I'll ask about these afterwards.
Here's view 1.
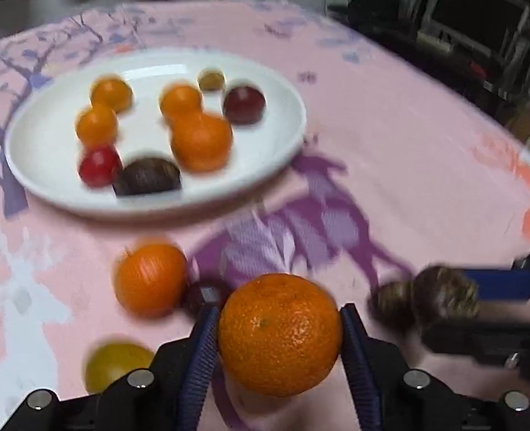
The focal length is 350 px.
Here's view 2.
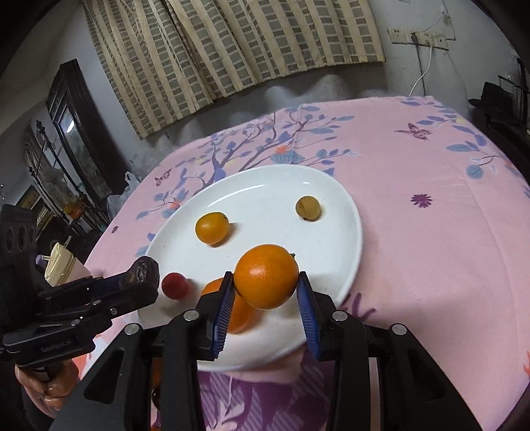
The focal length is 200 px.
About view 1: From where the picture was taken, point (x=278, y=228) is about 23.0 centimetres away.
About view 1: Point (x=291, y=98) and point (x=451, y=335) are 24.4 centimetres apart.
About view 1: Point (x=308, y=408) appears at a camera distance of 14.9 centimetres.
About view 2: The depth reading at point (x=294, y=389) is 11.2 centimetres.
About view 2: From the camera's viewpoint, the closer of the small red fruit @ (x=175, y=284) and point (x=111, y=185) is the small red fruit @ (x=175, y=284).
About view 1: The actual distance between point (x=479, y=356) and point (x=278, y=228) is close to 15.1 centimetres.
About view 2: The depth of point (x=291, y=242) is 20.8 centimetres.
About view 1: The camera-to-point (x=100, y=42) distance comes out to 43.4 centimetres.
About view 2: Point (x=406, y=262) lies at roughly 14.6 centimetres from the camera.
